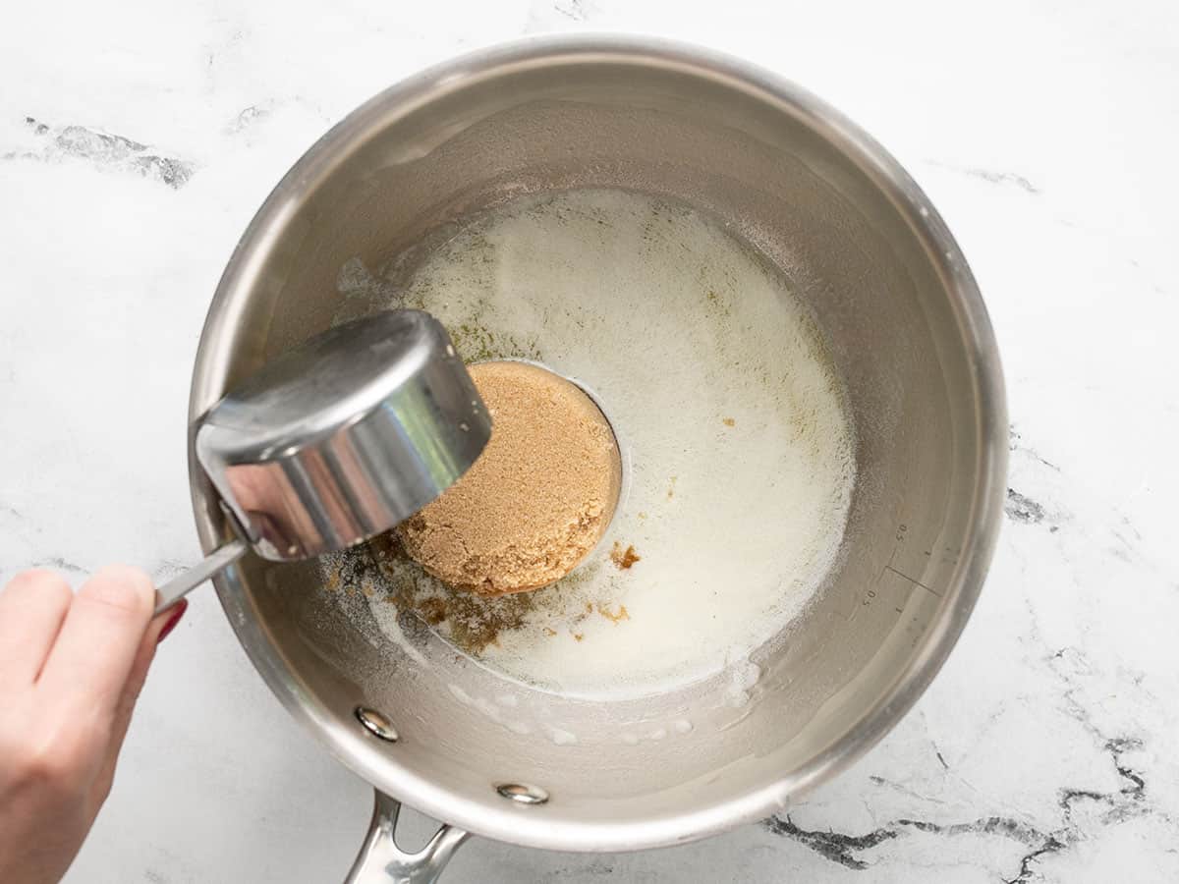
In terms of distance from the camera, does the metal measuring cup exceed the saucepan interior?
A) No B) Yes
A) No
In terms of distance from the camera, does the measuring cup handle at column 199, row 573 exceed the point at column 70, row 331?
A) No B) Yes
A) No
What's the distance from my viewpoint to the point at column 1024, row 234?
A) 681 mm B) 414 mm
B) 414 mm
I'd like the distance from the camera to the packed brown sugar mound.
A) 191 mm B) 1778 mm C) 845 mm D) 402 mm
D) 402 mm
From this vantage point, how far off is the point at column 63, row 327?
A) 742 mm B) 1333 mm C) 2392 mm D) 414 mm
D) 414 mm
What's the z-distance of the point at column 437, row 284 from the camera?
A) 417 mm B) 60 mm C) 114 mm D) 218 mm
A) 417 mm
